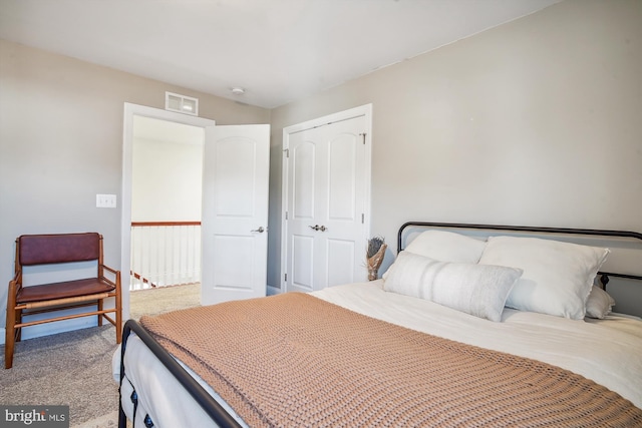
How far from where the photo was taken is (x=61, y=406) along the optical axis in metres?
1.75

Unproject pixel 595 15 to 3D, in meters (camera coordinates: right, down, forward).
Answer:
(1.57, -1.14, 1.83)

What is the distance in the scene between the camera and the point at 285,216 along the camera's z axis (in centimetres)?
391

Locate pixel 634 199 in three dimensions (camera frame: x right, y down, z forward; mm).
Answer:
(1655, -74, 1687)

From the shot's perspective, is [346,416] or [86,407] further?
[86,407]

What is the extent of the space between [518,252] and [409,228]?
103cm

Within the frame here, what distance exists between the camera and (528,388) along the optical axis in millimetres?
817

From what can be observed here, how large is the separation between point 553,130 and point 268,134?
2.65 m

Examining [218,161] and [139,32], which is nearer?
[139,32]

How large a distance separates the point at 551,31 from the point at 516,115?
52 centimetres

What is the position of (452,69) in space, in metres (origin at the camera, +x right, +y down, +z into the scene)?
(1.01, -1.11, 2.45)

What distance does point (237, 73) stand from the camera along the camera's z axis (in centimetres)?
310

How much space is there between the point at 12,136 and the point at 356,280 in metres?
3.14

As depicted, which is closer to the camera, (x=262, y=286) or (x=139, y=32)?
(x=139, y=32)

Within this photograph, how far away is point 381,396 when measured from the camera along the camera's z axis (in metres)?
0.74

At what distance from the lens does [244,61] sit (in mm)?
2850

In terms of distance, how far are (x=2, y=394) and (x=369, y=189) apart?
113 inches

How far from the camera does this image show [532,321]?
4.66ft

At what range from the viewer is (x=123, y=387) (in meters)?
1.33

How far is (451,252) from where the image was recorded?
6.53 ft

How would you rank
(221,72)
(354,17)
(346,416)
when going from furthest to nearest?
(221,72) > (354,17) > (346,416)

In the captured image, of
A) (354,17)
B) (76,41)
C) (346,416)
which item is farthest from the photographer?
(76,41)

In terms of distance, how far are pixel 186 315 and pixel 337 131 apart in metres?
2.46
